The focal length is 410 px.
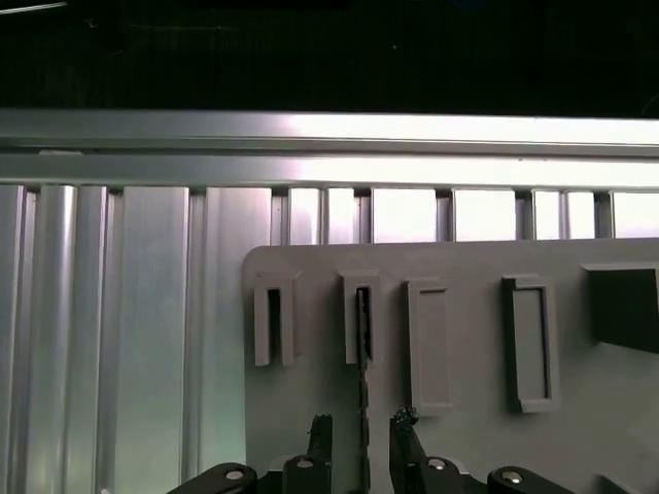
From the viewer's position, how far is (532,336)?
18.0cm

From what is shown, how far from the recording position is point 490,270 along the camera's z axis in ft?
0.625

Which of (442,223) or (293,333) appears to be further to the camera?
(442,223)

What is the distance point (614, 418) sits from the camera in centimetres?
18.8

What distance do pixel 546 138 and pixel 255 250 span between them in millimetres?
152

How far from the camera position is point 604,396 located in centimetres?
18.9

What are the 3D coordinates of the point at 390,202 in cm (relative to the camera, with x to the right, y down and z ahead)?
(3.0, -2.4, 19.6)

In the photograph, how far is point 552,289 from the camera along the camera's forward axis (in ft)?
0.591

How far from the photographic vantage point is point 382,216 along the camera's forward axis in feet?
0.642

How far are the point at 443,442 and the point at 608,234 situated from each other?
0.129 m

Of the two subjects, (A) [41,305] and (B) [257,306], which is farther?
(A) [41,305]

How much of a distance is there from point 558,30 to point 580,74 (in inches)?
5.04

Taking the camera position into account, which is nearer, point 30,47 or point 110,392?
point 110,392

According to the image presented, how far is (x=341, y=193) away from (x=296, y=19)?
979 mm

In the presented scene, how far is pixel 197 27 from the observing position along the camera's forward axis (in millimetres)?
984

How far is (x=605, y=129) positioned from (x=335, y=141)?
13.5 cm

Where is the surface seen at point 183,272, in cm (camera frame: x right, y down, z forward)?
(-6.8, 0.9, 19.2)

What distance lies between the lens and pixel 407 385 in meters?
0.186

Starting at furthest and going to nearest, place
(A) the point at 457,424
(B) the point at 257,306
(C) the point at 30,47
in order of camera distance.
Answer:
1. (C) the point at 30,47
2. (A) the point at 457,424
3. (B) the point at 257,306

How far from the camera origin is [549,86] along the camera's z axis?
0.998 m

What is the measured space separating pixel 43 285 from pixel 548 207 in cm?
24.5

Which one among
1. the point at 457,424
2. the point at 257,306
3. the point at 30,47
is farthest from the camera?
the point at 30,47

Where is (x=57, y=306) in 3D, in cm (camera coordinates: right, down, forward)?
(-12.7, 2.5, 18.9)
